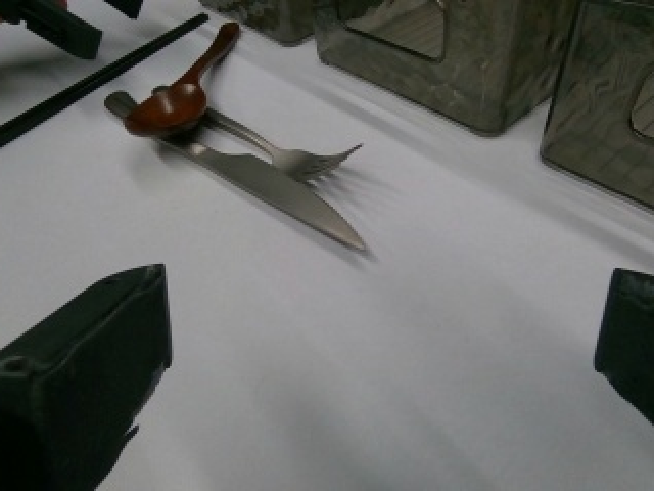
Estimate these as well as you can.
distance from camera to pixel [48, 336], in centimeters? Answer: roughly 6.3cm
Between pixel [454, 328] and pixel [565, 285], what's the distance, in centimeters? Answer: roughly 4.6cm
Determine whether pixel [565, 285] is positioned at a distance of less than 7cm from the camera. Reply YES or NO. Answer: NO
